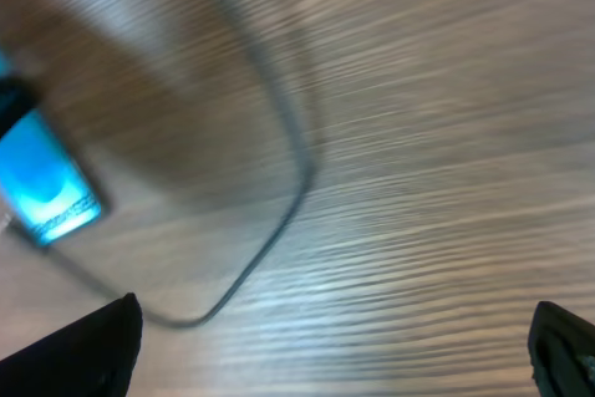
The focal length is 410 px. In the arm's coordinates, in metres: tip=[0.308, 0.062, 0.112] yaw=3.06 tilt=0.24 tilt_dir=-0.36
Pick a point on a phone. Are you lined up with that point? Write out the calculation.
Phone: at (47, 193)
Going straight down, the gripper lands at: (392, 157)
Error right in the picture ≈ -0.233 m
Error up in the picture ≈ -0.047 m
Picture right, in the arm's axes = (cos(yaw), sin(yaw)) = (cos(3.06), sin(3.06)) = (-0.997, 0.082)
Picture up, in the arm's axes = (-sin(yaw), cos(yaw)) = (-0.082, -0.997)
Move = error right * picture right + error up * picture up = -0.233 * (-0.997, 0.082) + (-0.047) * (-0.082, -0.997) = (0.236, 0.028) m
Target = tip + move = (0.308, 0.062) + (0.236, 0.028) = (0.544, 0.090) m
Distance to move = sqrt(0.236^2 + 0.028^2) = 0.238 m
Lined up (within 0.02 m)? 0.238 >= 0.02, so no
